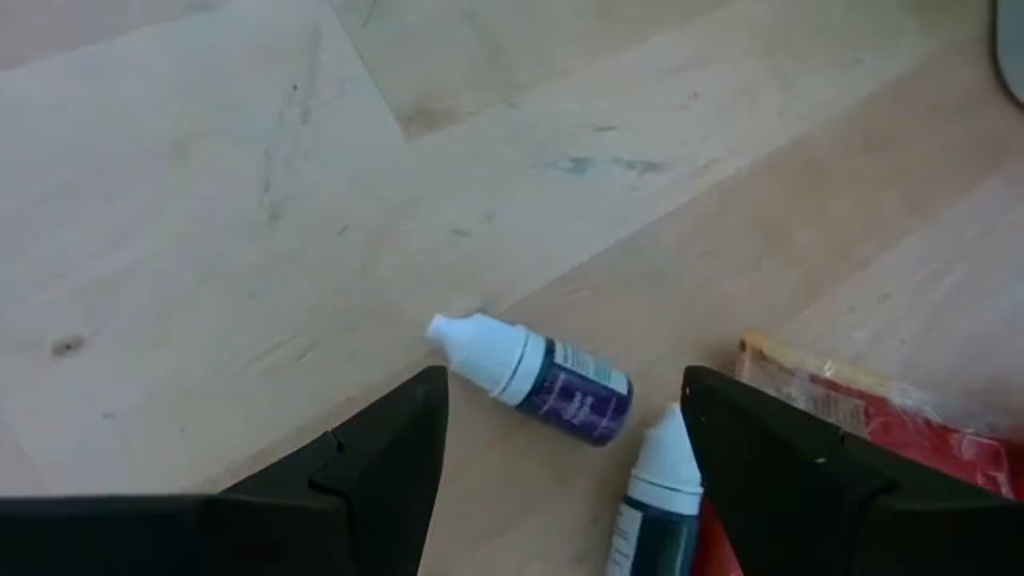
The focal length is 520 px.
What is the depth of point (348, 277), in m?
0.12
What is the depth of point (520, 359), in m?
0.12
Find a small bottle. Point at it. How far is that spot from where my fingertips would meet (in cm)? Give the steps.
Where the fingertips would meet: pixel (564, 383), depth ≈ 11.0 cm
Small bottle: pixel (552, 381), depth ≈ 11.7 cm
Forward = object depth − fingertip depth = 11.7 − 11.0 = 0.7 cm
Right of the fingertips ≈ -0.2 cm
Down from the fingertips ≈ 0.1 cm
Total distance = √(forward² + right² + down²) = √(0.7² + (-0.2)² + 0.1²) = 0.7 cm
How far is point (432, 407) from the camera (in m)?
0.09
